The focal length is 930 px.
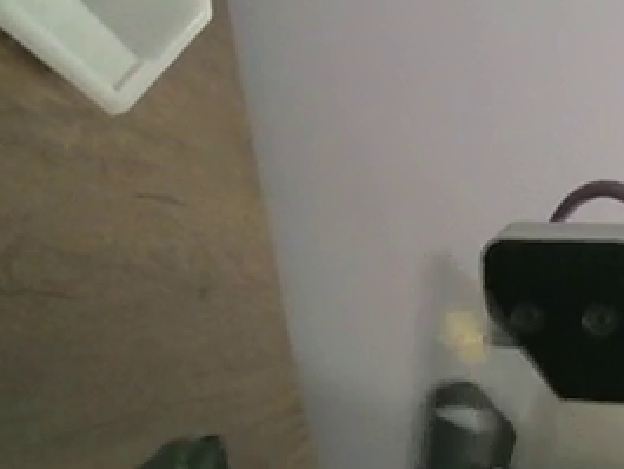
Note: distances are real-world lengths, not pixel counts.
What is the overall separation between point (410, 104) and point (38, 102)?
40.4cm

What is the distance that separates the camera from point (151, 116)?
1.868 ft

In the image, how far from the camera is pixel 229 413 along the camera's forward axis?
1.924 ft

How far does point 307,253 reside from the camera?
79.5 cm

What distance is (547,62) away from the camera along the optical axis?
29.76 inches

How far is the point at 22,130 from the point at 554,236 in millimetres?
276

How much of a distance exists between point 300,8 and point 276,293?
260mm

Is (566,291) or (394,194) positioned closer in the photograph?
(566,291)

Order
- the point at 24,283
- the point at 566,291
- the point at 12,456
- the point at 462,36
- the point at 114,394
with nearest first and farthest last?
the point at 566,291 → the point at 12,456 → the point at 24,283 → the point at 114,394 → the point at 462,36

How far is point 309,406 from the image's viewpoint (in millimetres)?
785

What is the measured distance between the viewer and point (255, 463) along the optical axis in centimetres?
60.9

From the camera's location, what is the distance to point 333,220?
2.598ft

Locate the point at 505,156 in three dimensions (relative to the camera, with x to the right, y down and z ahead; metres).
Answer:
(0.162, -0.065, 0.760)

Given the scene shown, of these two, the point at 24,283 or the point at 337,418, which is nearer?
the point at 24,283

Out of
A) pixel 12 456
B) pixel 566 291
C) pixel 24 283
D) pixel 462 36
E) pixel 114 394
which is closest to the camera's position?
pixel 566 291

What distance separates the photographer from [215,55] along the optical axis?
0.713 metres

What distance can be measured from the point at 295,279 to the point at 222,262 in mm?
169

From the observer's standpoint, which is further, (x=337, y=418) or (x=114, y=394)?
(x=337, y=418)

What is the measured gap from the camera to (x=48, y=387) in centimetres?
40.3

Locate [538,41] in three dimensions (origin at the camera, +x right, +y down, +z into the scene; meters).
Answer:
(0.192, -0.164, 0.759)

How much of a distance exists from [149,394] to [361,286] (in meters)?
0.320

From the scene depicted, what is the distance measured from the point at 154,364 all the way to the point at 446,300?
326mm

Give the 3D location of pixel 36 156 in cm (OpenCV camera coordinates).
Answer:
(-12.3, -3.6, 43.2)
